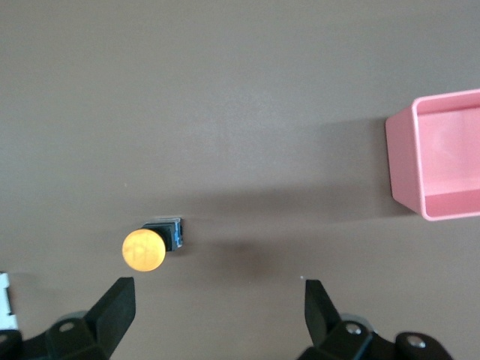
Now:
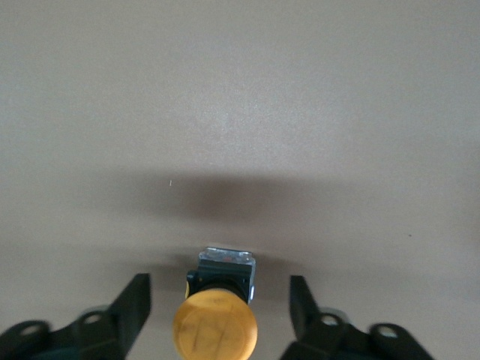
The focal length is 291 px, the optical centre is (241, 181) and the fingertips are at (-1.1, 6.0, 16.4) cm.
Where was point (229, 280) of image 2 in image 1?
[157, 229]
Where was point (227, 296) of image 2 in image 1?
[146, 231]
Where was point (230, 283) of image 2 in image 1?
[157, 230]
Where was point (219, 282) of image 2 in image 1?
[149, 229]
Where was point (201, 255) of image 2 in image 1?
[148, 222]
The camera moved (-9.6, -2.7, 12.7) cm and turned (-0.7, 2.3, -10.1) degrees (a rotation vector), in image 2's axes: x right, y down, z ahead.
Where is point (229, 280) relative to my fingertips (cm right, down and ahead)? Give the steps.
Same point in image 1: (157, 229)
Lens distortion: small
With the camera's turn undone = (157, 229) rotated by (0.7, -2.3, 10.1) degrees = (137, 209)
Shift in x = 137 - 229 = -92 px
Pixels from centre = 137 - 241 = -104 px
Depth = (focal length * move right - pixels from centre * move ahead) / shift = (291 * (-9.6) - (-104) * 12.7) / (-92) = (-2793.6 - (-1320.8)) / (-92) = -1472.8 / (-92) = 16.0 cm
Right of the camera = (x - centre x) * depth / focal length = (229 - 241) * 16.0 / 291 = -0.7 cm
Down from the camera = (y - centre y) * depth / focal length = (280 - 181) * 16.0 / 291 = 5.4 cm
Offset = (right, down, depth) - fingertips = (-0.7, 5.4, 16.0) - (-1.1, 6.0, 16.4) = (0.4, -0.6, -0.4) cm
Between the fingers? yes
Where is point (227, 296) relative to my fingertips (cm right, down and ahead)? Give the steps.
Same point in image 1: (146, 231)
Lens distortion: small
With the camera's turn undone = (146, 231) rotated by (0.7, -2.3, 10.1) degrees = (126, 209)
Shift in x = 126 - 227 = -101 px
Pixels from centre = 126 - 241 = -115 px
Depth = (focal length * move right - pixels from centre * move ahead) / shift = (291 * (-9.6) - (-115) * 12.7) / (-101) = (-2793.6 - (-1460.5)) / (-101) = -1333.1 / (-101) = 13.2 cm
Right of the camera = (x - centre x) * depth / focal length = (227 - 241) * 13.2 / 291 = -0.6 cm
Down from the camera = (y - centre y) * depth / focal length = (296 - 181) * 13.2 / 291 = 5.2 cm
Offset = (right, down, depth) - fingertips = (-0.6, 5.2, 13.2) - (-1.1, 6.0, 16.4) = (0.5, -0.8, -3.2) cm
Between the fingers? maybe
